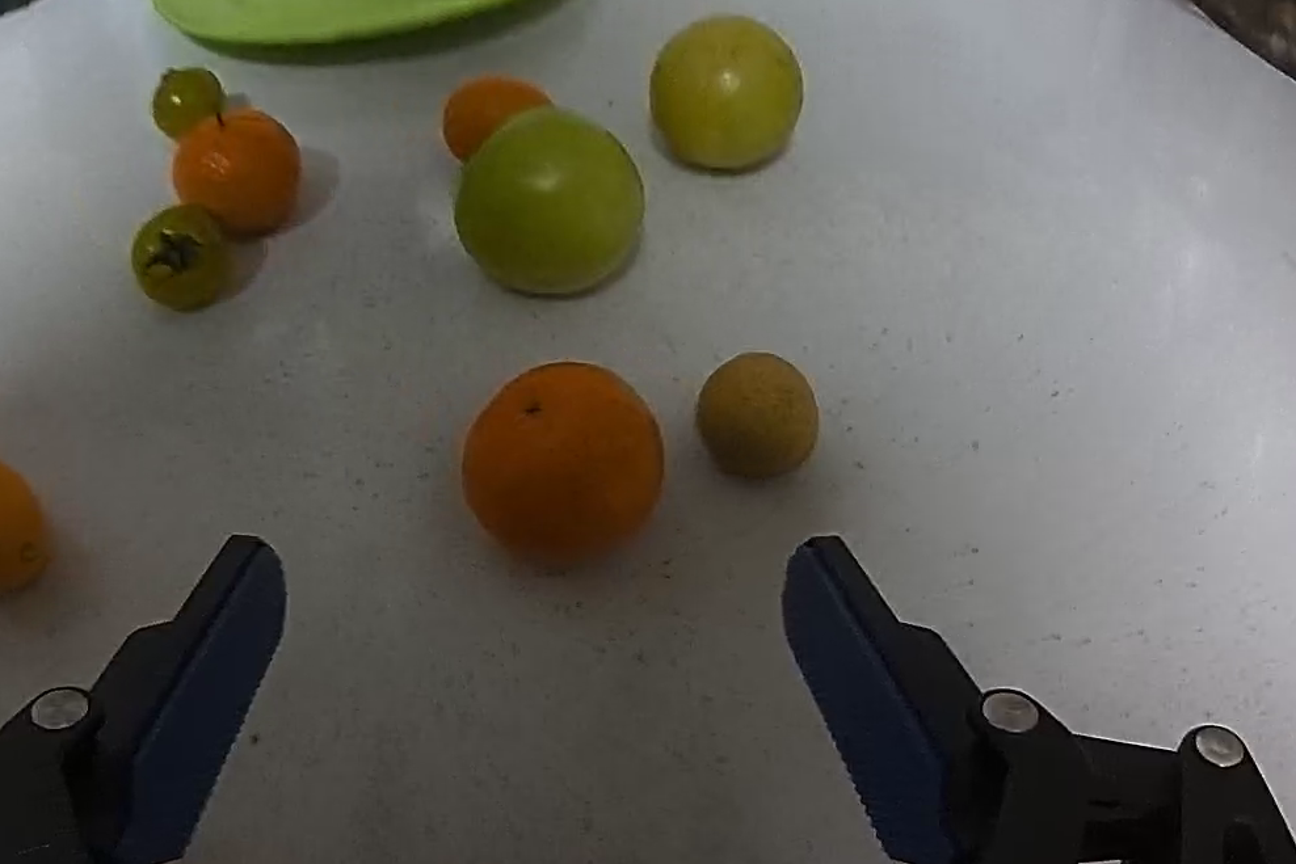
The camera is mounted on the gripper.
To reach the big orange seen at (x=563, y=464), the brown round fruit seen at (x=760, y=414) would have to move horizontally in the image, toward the left.
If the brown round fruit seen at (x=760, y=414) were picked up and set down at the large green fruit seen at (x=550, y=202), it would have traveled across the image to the left.
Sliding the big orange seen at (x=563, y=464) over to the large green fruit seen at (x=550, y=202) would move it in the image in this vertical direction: up.
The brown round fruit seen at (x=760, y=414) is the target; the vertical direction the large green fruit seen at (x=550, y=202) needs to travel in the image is down.
